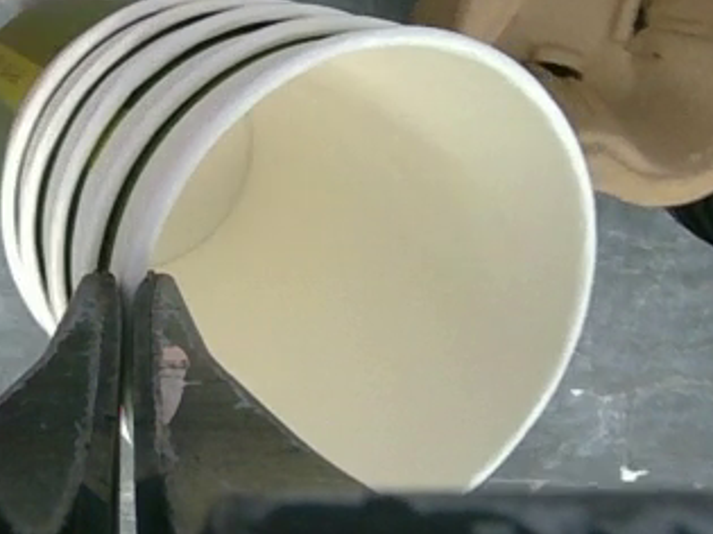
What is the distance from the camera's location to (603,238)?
40.4 centimetres

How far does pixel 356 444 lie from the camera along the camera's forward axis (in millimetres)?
194

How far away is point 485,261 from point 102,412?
112mm

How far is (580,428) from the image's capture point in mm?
428

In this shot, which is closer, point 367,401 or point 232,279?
point 367,401

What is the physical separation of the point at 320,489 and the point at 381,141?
133mm

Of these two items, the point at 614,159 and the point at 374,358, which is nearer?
the point at 374,358

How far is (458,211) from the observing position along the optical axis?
0.642 feet

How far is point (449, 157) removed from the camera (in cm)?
19.0

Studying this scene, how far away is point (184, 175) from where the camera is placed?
135mm

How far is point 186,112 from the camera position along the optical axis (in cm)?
15.0

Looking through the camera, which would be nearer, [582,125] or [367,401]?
[367,401]

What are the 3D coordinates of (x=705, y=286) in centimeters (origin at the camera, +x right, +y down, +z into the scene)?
(13.2, 0.6, 42.3)

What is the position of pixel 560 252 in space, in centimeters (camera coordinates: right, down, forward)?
(3.4, -0.3, 18.2)

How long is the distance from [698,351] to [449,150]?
27.5 centimetres

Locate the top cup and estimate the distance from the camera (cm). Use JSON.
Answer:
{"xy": [392, 243], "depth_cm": 20.7}

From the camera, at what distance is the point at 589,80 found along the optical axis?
33.9 centimetres

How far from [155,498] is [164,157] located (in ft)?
0.25
